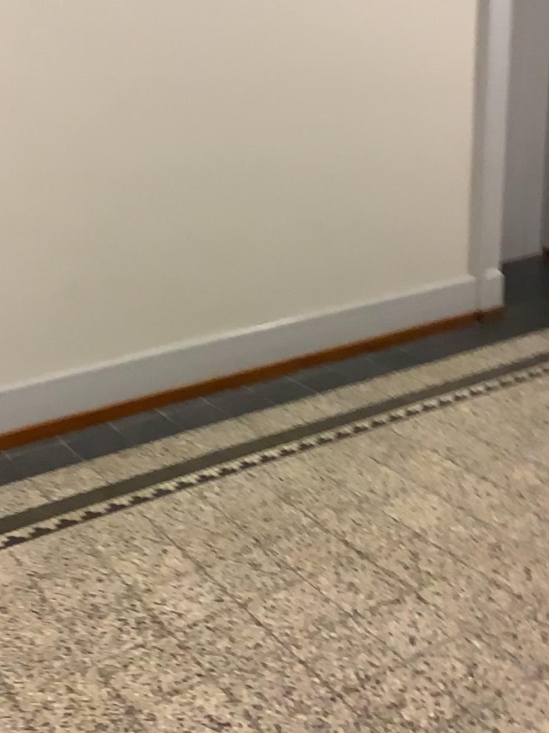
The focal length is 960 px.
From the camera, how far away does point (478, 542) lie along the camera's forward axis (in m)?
2.76

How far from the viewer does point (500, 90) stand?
4.41 m

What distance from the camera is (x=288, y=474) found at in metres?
3.18

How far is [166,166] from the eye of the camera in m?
3.54

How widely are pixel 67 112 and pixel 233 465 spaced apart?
1.34m

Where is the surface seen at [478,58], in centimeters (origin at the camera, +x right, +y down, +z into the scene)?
(91, -138, 424)

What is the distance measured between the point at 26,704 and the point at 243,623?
55 cm

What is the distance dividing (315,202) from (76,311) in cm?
113

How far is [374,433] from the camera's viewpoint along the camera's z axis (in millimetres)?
3447

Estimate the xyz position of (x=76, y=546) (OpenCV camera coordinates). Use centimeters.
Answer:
(-57, 51, 277)

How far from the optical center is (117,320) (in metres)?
3.61

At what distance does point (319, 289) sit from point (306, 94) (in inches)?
32.6

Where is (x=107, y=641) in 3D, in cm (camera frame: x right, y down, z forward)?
(-40, 66, 237)

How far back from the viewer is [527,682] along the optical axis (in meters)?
2.22

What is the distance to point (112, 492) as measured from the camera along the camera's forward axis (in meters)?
3.08

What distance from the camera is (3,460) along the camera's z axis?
10.8 feet

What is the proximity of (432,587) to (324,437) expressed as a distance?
3.10 feet
